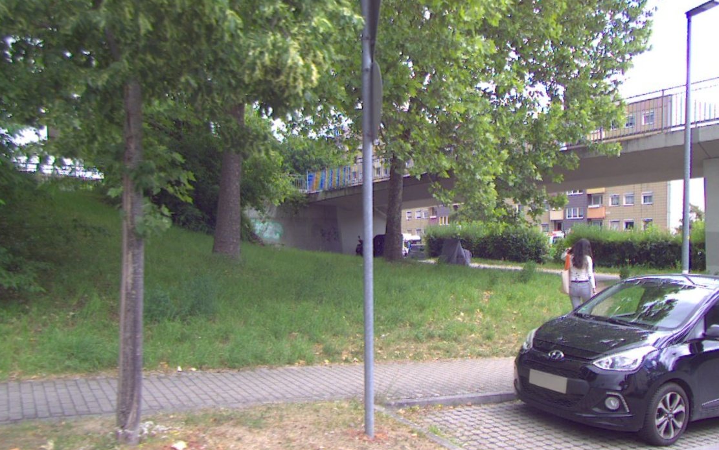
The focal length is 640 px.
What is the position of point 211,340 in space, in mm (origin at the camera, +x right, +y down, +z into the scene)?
(-1894, 1414, 8063)

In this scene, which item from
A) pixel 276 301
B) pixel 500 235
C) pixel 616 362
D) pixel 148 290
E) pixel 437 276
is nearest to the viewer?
pixel 616 362

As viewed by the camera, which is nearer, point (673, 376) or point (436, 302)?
point (673, 376)

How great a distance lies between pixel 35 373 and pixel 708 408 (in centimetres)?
671

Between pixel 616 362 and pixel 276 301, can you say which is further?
pixel 276 301

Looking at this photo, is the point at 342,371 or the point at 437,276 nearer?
the point at 342,371

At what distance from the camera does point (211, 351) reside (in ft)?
25.2

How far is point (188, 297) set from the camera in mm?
9588

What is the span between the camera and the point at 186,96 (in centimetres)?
419

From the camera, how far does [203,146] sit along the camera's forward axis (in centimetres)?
2212

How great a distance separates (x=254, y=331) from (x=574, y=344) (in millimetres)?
4465

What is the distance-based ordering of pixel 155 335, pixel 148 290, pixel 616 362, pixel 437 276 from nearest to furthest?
1. pixel 616 362
2. pixel 155 335
3. pixel 148 290
4. pixel 437 276

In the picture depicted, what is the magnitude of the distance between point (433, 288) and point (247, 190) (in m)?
13.2

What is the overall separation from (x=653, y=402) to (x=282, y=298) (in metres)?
6.78

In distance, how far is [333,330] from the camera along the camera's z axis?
9.37 meters

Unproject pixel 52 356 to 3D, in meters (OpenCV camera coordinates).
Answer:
(-3.43, 1.42, 7.05)

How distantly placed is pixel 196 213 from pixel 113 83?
18787 millimetres

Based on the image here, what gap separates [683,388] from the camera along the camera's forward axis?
19.6ft

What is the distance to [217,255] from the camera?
14055mm

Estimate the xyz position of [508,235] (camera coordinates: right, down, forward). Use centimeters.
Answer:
(747, 56, 3206)

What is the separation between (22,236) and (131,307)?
296 inches

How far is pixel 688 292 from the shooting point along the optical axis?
795 centimetres

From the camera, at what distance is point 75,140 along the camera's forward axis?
499cm
